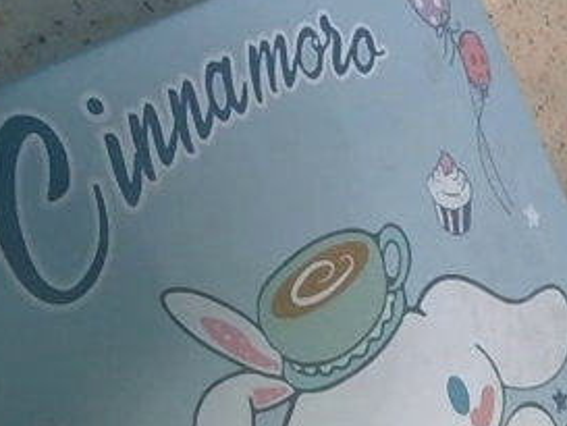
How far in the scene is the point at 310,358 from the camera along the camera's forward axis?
0.12 m

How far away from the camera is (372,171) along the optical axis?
0.465ft

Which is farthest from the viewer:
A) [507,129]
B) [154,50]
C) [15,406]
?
[507,129]

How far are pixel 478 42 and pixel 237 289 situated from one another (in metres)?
0.09

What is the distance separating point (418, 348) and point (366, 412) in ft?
0.06

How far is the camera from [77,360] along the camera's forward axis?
4.00 inches

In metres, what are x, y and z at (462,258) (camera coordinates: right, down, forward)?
(0.034, 0.009, 0.151)

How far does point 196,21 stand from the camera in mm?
126

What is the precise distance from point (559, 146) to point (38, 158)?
0.943 feet

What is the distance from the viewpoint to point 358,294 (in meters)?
0.13

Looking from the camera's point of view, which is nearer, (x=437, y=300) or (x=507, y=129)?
(x=437, y=300)

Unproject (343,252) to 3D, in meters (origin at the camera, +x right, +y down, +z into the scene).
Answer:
(0.010, 0.007, 0.133)

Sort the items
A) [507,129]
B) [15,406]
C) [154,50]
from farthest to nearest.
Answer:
[507,129], [154,50], [15,406]

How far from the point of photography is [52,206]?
104 millimetres

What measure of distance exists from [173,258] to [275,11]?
0.157 ft

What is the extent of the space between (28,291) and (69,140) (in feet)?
0.07

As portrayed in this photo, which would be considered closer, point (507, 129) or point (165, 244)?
point (165, 244)

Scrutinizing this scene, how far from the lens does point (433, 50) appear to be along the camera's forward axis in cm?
16.2

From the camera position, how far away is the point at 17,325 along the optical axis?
0.10 m

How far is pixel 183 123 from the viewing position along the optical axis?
0.392ft

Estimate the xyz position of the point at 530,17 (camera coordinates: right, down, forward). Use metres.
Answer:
(0.110, -0.087, 0.353)

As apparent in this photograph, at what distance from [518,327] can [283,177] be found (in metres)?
0.06

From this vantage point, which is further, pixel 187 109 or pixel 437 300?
pixel 437 300
